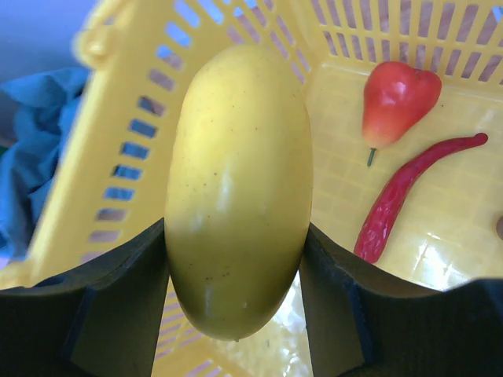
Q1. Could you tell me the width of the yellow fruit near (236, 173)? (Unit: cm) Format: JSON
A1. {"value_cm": 5.4}

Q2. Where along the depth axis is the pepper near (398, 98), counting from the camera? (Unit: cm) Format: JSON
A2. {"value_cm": 26.9}

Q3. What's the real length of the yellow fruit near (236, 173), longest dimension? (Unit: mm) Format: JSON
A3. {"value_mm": 112}

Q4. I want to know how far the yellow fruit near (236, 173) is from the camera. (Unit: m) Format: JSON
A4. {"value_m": 0.098}

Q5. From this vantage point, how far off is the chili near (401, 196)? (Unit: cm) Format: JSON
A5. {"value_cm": 28.4}

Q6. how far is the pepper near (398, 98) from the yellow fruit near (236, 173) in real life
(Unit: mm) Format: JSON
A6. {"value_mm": 230}

